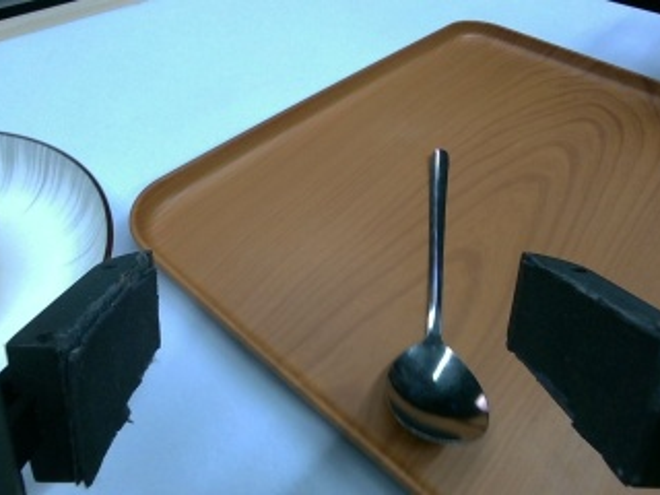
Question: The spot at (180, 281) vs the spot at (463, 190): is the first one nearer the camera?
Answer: Yes

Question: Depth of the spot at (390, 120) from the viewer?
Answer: ~31.2cm

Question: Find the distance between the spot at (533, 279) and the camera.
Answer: ~9.4cm

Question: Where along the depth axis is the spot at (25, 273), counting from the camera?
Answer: ~19.1cm

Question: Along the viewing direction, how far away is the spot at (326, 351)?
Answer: ~18.7cm

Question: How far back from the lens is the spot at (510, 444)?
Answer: ~17.0cm

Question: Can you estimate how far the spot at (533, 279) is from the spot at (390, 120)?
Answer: ~23.7cm

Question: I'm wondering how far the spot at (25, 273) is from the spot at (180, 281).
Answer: ~7.2cm

